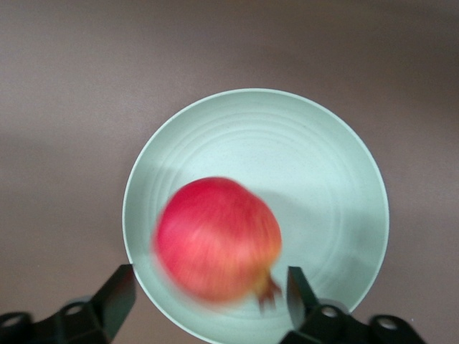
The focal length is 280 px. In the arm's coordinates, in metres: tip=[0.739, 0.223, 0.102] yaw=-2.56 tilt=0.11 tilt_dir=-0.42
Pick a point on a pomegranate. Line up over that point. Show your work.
Pomegranate: pixel (219, 241)
Going straight down, the gripper lands at: (218, 257)
Offset right in the image ~ 0.001 m
Offset up in the image ~ 0.010 m
Image right, in the arm's axes = (cos(yaw), sin(yaw)) = (cos(-2.56), sin(-2.56)) = (-0.836, -0.549)
Image up, in the arm's axes = (-sin(yaw), cos(yaw)) = (0.549, -0.836)
Move = offset right * image right + offset up * image up = 0.001 * (-0.836, -0.549) + 0.010 * (0.549, -0.836) = (0.005, -0.009) m
Target = tip + move = (0.739, 0.223) + (0.005, -0.009) = (0.744, 0.214) m
Distance to move = sqrt(0.005**2 + (-0.009)**2) = 0.010 m
Lined up already (within 0.02 m)? 0.010 < 0.02, so yes
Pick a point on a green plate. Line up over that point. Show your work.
Green plate: pixel (330, 173)
Going straight down, the gripper lands at: (218, 257)
Offset right in the image ~ 0.099 m
Offset up in the image ~ 0.056 m
Image right, in the arm's axes = (cos(yaw), sin(yaw)) = (cos(-2.56), sin(-2.56)) = (-0.836, -0.549)
Image up, in the arm's axes = (-sin(yaw), cos(yaw)) = (0.549, -0.836)
Move = offset right * image right + offset up * image up = 0.099 * (-0.836, -0.549) + 0.056 * (0.549, -0.836) = (-0.052, -0.101) m
Target = tip + move = (0.739, 0.223) + (-0.052, -0.101) = (0.687, 0.122) m
Distance to move = sqrt((-0.052)**2 + (-0.101)**2) = 0.114 m
Lined up already (within 0.02 m)? 0.114 >= 0.02, so no
